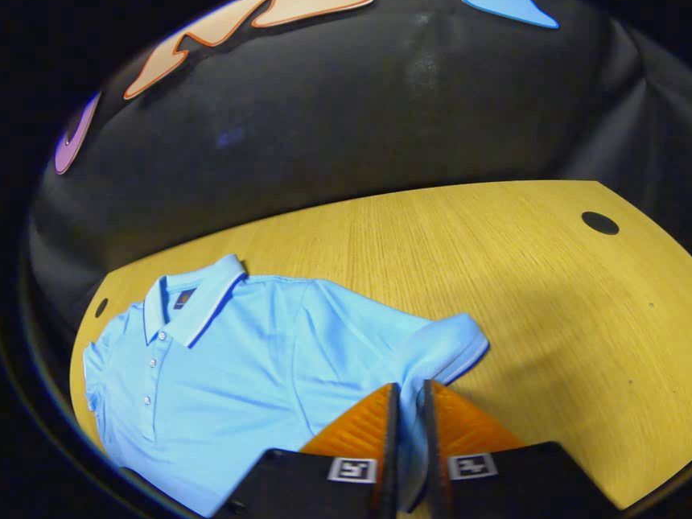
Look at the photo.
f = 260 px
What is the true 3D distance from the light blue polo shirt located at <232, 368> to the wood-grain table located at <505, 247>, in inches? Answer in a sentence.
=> From the light blue polo shirt located at <232, 368> to the wood-grain table located at <505, 247> it is 10.7 inches.
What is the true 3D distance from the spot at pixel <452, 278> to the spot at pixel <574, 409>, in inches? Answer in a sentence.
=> From the spot at pixel <452, 278> to the spot at pixel <574, 409> it is 5.8 inches.
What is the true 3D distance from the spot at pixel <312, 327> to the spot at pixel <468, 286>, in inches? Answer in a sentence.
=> From the spot at pixel <312, 327> to the spot at pixel <468, 286> it is 5.0 inches.
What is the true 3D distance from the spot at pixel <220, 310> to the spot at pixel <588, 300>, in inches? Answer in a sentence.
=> From the spot at pixel <220, 310> to the spot at pixel <588, 300> it is 13.2 inches.
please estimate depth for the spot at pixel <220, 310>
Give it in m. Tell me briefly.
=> The spot at pixel <220, 310> sits 0.233 meters from the camera.
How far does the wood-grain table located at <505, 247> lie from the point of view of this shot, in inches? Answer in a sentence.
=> From the lens, the wood-grain table located at <505, 247> is about 8.0 inches away.
